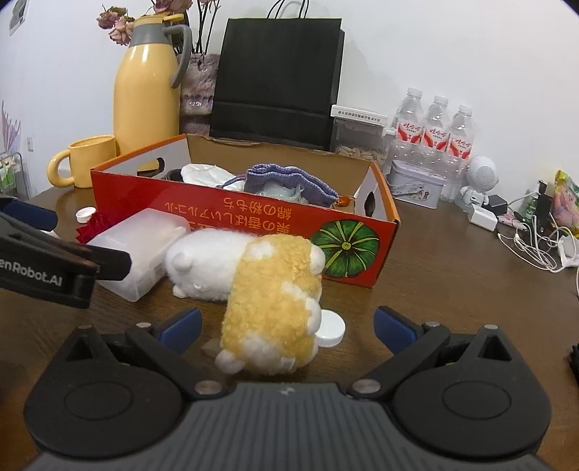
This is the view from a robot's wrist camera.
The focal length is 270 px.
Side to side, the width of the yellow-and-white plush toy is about 0.053 meters.
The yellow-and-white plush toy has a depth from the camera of 0.133 meters.
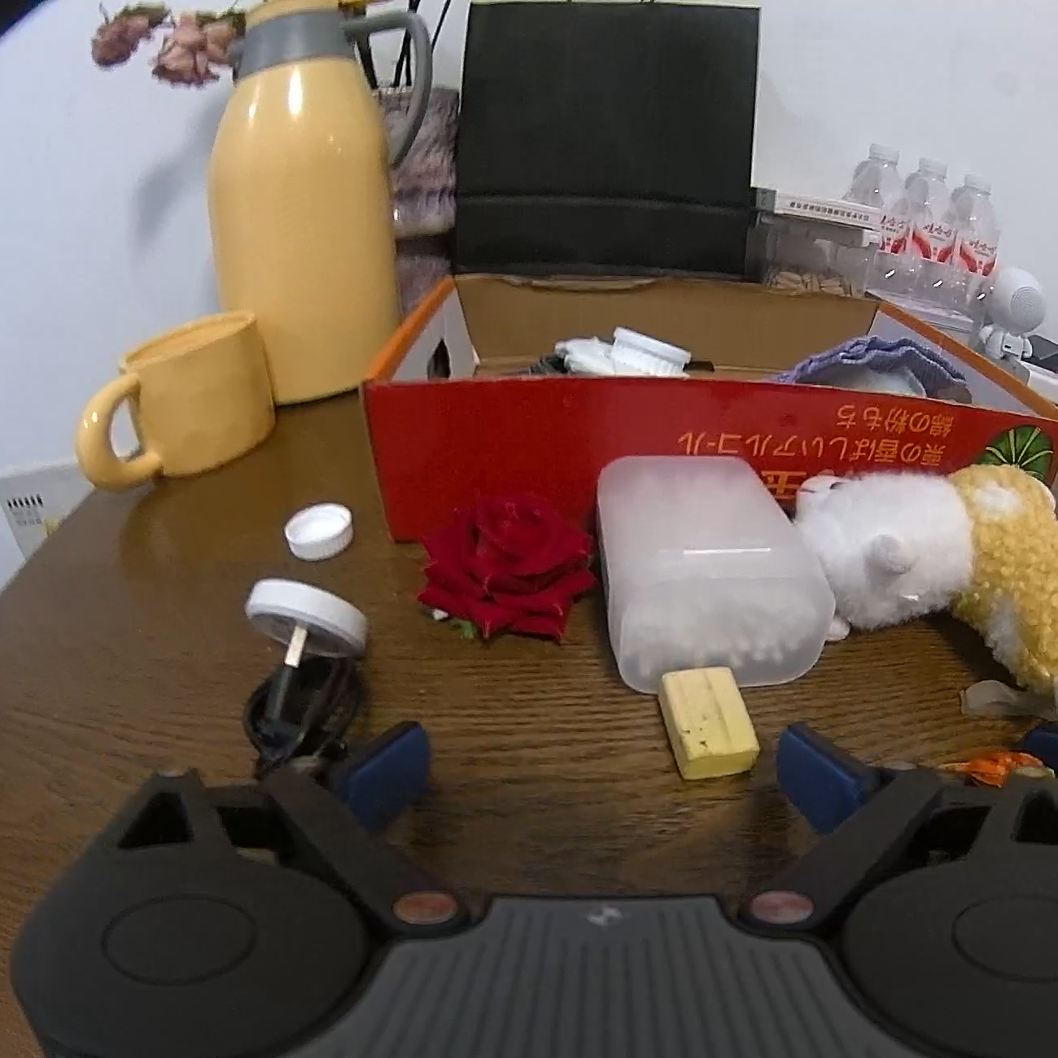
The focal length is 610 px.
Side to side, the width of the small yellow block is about 0.023 meters.
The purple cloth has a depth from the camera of 0.242 meters.
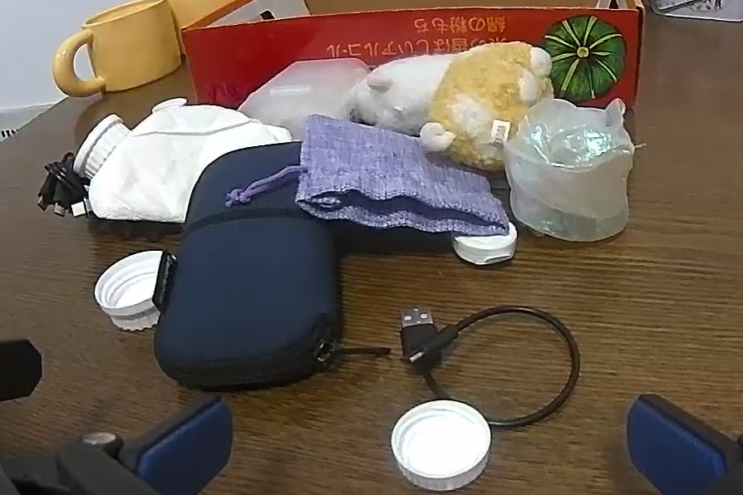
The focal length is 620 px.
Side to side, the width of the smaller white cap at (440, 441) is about 0.030 meters.
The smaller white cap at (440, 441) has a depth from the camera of 0.184 meters.
